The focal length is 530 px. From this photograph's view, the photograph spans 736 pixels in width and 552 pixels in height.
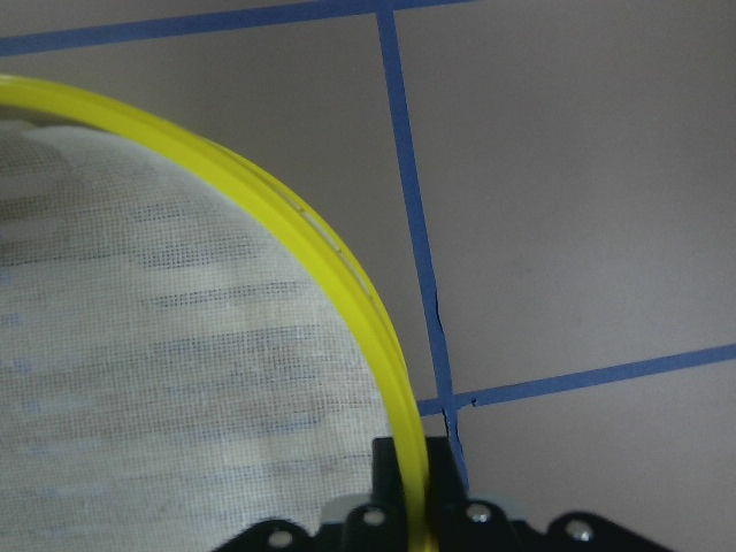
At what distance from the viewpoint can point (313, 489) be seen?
17.0cm

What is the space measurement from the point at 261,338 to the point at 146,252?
44mm

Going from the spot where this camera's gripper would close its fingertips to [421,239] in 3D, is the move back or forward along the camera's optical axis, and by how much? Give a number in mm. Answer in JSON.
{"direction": "forward", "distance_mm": 155}

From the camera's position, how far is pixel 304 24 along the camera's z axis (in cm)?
30.0

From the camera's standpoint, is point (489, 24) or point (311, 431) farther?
point (489, 24)

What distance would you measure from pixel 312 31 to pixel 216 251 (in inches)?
7.48

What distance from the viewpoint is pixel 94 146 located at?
151 millimetres

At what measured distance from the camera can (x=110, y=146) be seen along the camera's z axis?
0.151 meters

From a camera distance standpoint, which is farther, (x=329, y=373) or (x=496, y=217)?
(x=496, y=217)

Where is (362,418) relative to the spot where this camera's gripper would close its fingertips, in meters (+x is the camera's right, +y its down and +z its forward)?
(-0.015, -0.015, 0.005)

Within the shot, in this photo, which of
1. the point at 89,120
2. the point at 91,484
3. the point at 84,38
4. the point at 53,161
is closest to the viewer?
the point at 89,120

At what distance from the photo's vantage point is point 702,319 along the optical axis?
1.102ft

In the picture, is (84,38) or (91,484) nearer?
(91,484)

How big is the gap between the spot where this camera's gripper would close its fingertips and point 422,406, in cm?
16.6

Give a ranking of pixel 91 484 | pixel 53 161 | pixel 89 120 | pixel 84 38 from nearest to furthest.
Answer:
pixel 89 120 → pixel 53 161 → pixel 91 484 → pixel 84 38

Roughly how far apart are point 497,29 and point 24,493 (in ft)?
1.035

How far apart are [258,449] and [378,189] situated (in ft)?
0.586

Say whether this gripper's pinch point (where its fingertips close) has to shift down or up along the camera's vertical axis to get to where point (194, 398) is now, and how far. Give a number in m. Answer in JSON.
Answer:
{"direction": "up", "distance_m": 0.019}

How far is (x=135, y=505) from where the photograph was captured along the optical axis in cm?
17.4

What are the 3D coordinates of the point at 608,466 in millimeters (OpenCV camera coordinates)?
(149, 123, 337)

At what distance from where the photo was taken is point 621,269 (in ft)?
1.078

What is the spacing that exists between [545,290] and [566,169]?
7.4cm

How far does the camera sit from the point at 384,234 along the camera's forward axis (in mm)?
313

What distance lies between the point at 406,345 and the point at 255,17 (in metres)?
0.207

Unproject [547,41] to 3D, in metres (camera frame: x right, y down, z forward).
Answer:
(0.102, -0.136, 0.314)

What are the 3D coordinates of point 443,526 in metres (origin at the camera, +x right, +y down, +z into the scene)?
(0.014, 0.054, 0.112)

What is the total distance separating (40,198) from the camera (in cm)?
15.8
